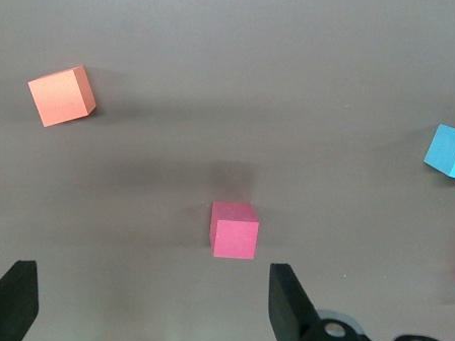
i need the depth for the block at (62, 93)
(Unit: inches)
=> 19.3
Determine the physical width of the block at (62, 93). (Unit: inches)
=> 3.0
